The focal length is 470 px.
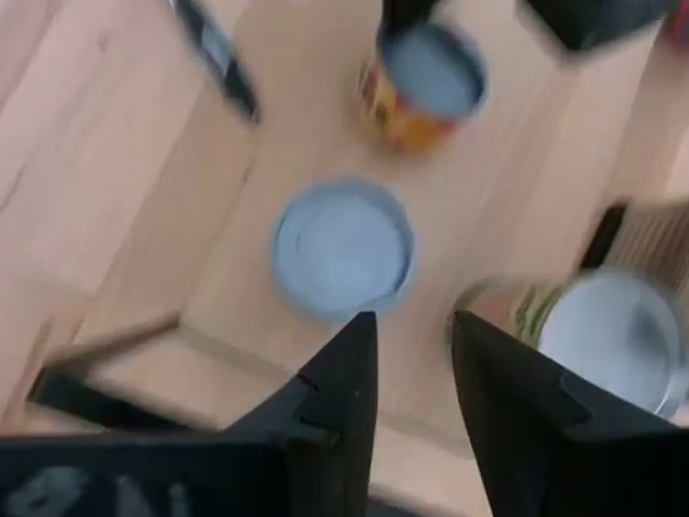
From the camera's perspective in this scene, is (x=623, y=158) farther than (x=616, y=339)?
Yes

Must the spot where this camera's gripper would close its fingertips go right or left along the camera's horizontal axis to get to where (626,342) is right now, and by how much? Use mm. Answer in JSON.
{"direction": "right", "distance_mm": 92}

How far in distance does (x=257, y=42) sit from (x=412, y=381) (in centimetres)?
23.5

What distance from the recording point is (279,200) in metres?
0.257

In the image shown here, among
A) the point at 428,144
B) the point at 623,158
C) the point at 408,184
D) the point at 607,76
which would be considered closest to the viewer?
the point at 428,144

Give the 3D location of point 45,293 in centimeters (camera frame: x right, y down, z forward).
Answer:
(-17.3, 2.0, 28.1)

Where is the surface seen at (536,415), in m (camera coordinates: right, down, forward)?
(0.027, 0.022, 0.063)

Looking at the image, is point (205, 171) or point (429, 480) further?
point (205, 171)

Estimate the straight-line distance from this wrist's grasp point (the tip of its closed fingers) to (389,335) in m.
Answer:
0.152

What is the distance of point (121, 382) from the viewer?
28.1 centimetres

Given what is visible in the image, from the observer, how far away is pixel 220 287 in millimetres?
249

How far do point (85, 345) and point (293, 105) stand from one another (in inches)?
7.26

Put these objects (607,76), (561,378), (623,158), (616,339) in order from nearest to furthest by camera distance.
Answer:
(561,378)
(616,339)
(607,76)
(623,158)

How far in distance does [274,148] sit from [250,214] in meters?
0.039

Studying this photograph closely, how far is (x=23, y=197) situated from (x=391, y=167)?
0.215m

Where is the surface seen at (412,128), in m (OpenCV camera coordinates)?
(0.034, -0.065, 0.232)

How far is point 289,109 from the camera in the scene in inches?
10.28

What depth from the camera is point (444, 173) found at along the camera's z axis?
270 millimetres

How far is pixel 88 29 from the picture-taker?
294 millimetres

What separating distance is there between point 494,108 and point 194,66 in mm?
190

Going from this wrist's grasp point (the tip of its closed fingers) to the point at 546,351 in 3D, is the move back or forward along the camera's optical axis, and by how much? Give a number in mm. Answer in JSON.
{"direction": "forward", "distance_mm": 61}

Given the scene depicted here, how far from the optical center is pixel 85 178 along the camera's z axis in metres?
0.288

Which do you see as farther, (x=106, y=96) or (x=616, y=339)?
(x=106, y=96)

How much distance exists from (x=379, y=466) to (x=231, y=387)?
10.0 cm

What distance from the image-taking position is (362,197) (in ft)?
0.683

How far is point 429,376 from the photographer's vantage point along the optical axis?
0.259 m

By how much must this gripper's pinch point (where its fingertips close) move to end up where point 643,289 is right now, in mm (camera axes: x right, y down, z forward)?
(100, -6, 67)
